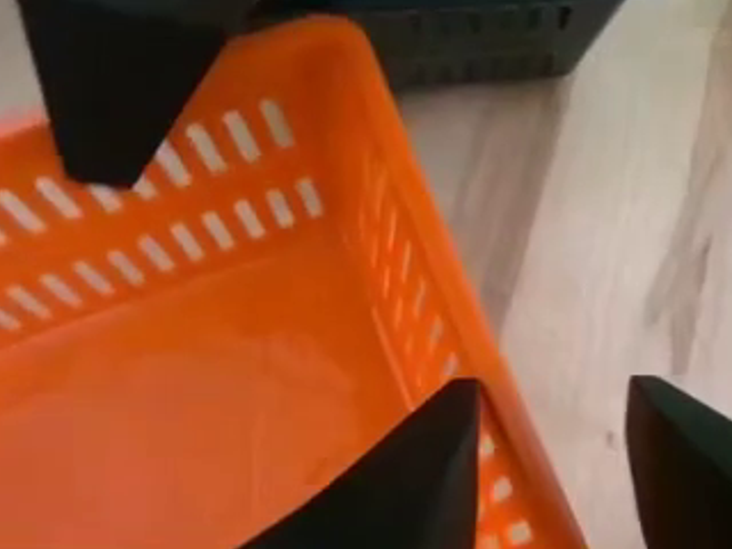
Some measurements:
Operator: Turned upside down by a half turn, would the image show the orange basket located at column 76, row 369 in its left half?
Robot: No
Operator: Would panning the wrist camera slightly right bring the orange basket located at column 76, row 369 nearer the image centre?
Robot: No
